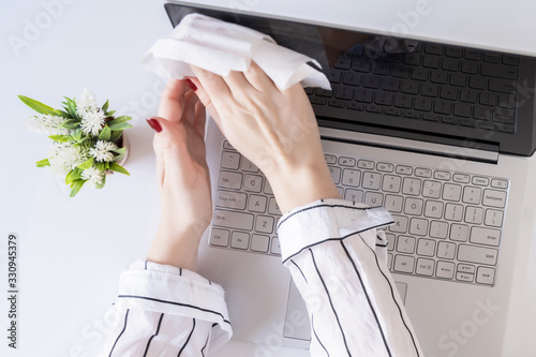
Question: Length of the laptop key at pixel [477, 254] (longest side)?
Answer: 0.037 metres

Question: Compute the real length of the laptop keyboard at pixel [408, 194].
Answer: 0.275 metres

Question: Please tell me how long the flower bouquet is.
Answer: 0.125 metres

